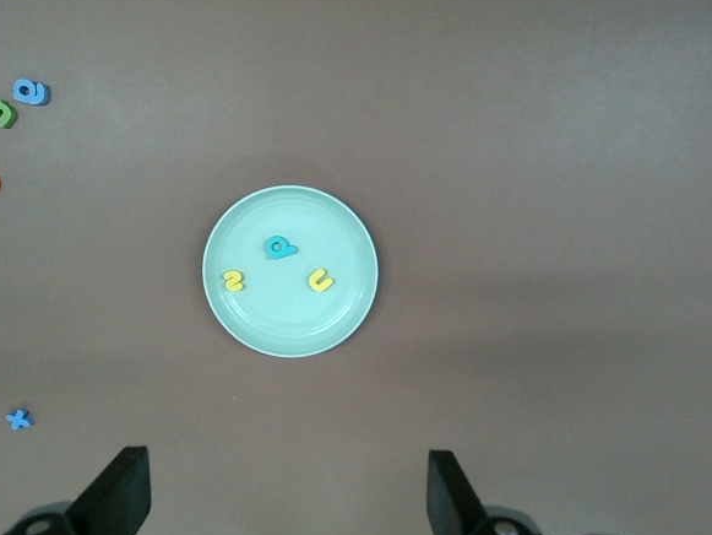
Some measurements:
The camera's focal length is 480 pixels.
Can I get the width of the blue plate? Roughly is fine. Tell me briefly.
199 millimeters, roughly.
